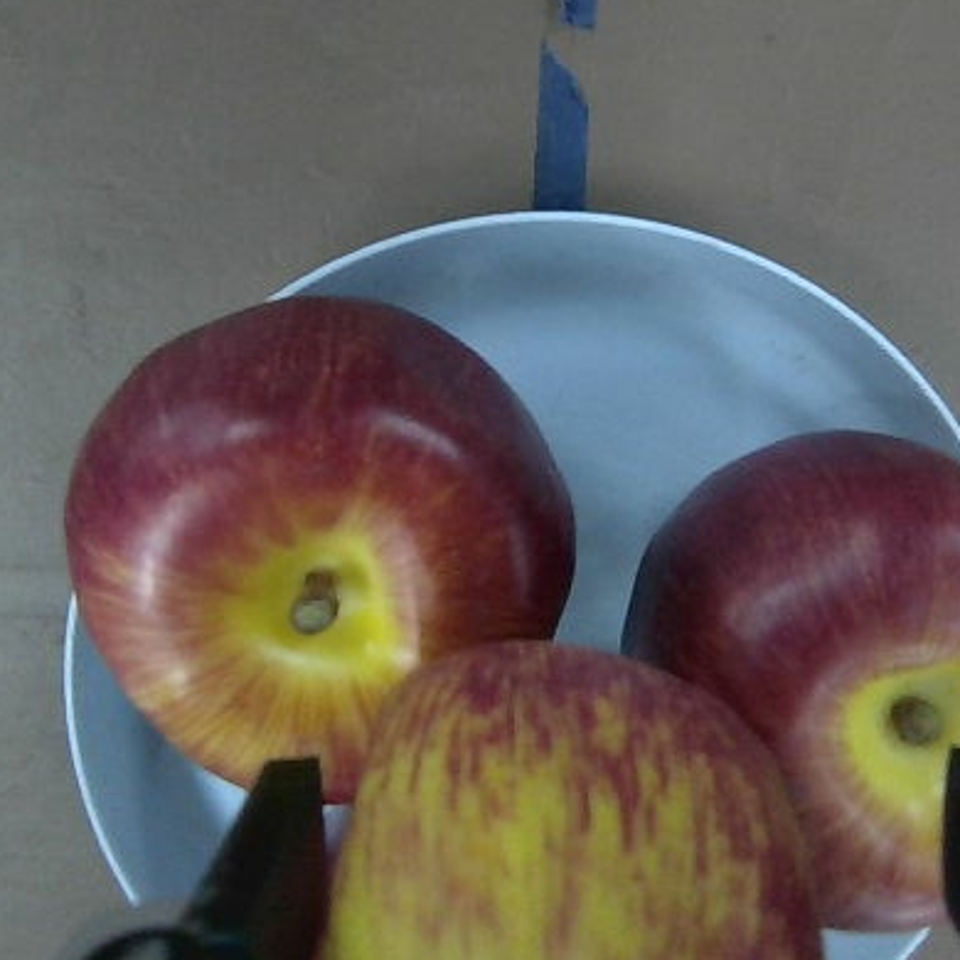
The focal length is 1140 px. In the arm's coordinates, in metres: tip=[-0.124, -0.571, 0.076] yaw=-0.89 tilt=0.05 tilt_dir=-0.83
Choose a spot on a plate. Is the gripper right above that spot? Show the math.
Plate: pixel (663, 353)
Where the gripper would land: (591, 638)
Offset right in the picture ≈ 0.015 m
Offset up in the picture ≈ 0.058 m
Picture right, in the arm's axes = (cos(yaw), sin(yaw)) = (cos(-0.89), sin(-0.89)) = (0.629, -0.777)
Picture up, in the arm's axes = (-sin(yaw), cos(yaw)) = (0.777, 0.629)
Move = offset right · picture right + offset up · picture up = 0.015 · (0.629, -0.777) + 0.058 · (0.777, 0.629) = (0.055, 0.025) m
New position = tip + move = (-0.124, -0.571) + (0.055, 0.025) = (-0.069, -0.546) m
Distance to move = √(0.055² + 0.025²) = 0.060 m
Lined up (within 0.02 m)? 0.060 ≥ 0.02, so no
